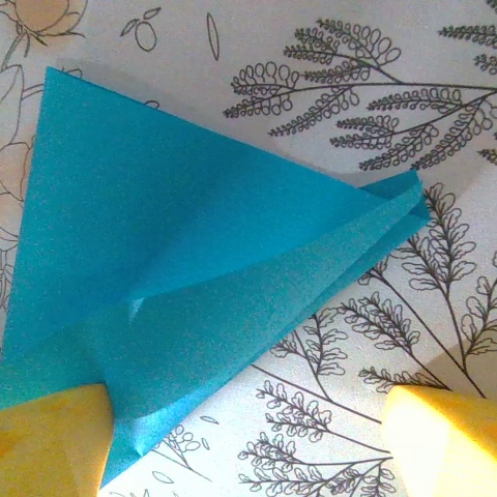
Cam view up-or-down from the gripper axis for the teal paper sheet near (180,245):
Up.
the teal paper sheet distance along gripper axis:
13 millimeters.
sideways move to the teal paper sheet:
16 millimeters left.
